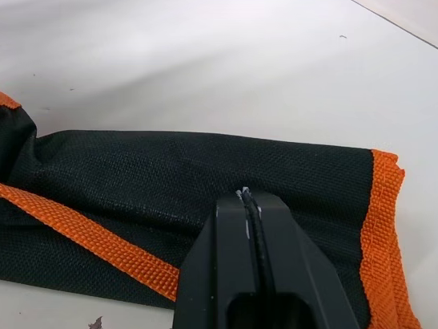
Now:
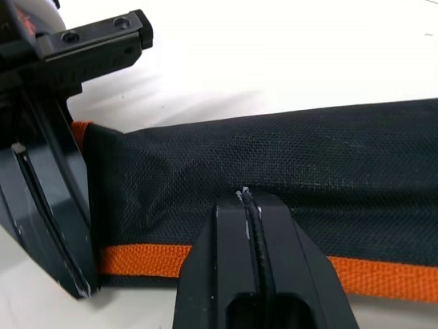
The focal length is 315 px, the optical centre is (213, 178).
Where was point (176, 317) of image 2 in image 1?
on the gripper
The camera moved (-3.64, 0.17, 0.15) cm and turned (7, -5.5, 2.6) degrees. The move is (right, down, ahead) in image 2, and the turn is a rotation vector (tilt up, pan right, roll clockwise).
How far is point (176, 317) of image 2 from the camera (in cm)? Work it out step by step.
Same point in image 1: it moves with the camera, so can't triangulate
Depth ≈ 5.6 cm
